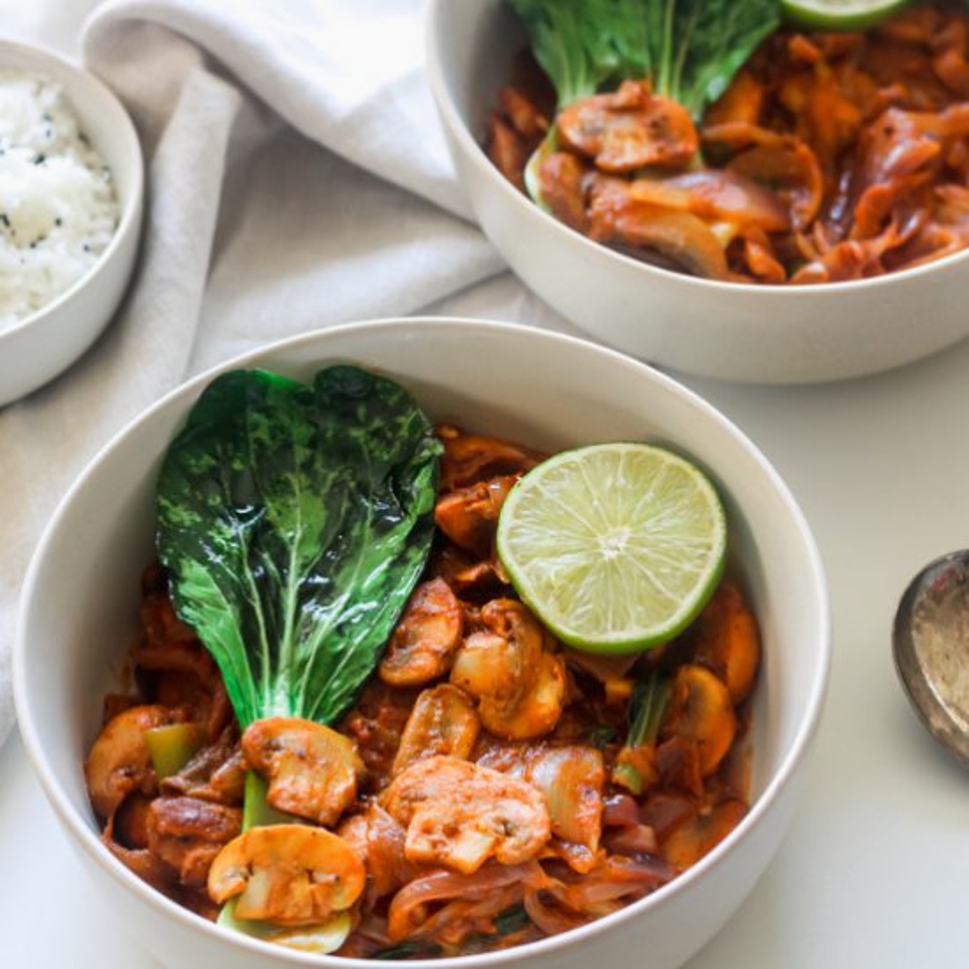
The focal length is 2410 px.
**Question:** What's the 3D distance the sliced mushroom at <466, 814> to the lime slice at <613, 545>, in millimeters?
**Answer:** 76mm.

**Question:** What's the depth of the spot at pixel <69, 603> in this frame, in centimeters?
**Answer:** 53.0cm.

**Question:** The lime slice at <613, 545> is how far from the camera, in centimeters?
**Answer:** 53.2cm.

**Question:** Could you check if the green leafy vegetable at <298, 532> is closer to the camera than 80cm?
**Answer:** Yep.

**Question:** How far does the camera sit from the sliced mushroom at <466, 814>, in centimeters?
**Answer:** 48.9cm.

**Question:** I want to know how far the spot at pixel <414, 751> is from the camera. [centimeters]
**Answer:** 51.4cm.

